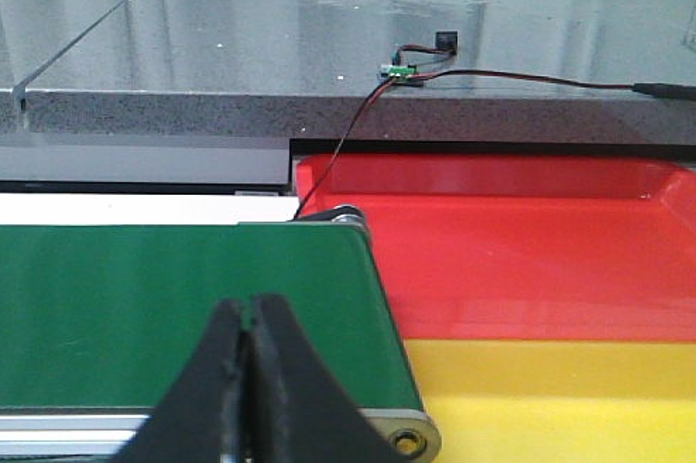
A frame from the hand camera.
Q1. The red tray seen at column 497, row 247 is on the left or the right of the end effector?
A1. Right.

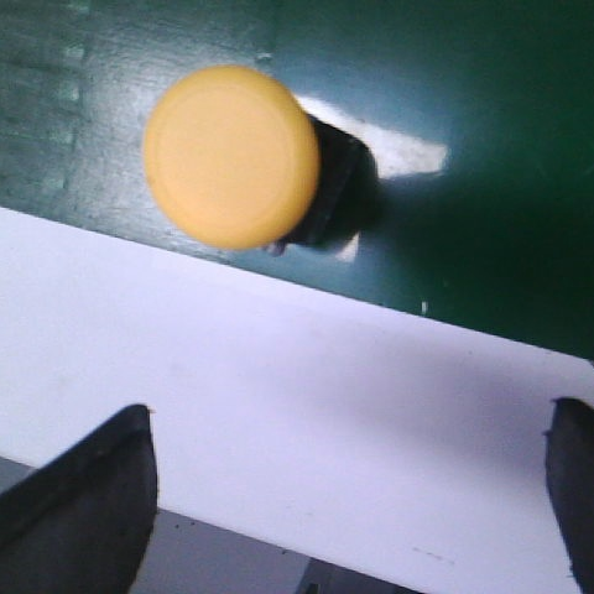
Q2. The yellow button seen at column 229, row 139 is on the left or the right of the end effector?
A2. Left.

